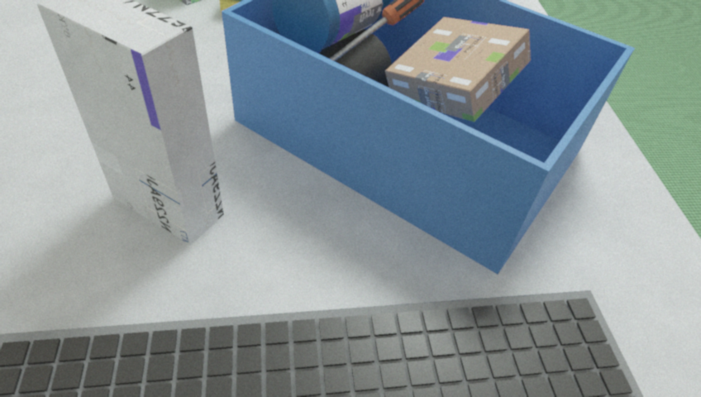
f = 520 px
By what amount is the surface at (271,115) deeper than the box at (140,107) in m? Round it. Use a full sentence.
Depth-wise, the surface at (271,115) exceeds the box at (140,107) by 0.16 meters.
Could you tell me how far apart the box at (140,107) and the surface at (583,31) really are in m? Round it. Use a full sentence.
A string stretched from the box at (140,107) to the surface at (583,31) would measure 0.38 meters.
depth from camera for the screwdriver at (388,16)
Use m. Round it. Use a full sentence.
The screwdriver at (388,16) lies at roughly 0.48 meters from the camera.
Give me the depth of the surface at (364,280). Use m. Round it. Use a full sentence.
The image puts the surface at (364,280) at a depth of 0.42 meters.
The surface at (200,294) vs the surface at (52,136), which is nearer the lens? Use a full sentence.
Comparing how far the surface at (200,294) and the surface at (52,136) are from the camera, the nearer is the surface at (200,294).
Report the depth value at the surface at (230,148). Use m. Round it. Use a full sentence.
The z-distance from the camera to the surface at (230,148) is 0.51 meters.
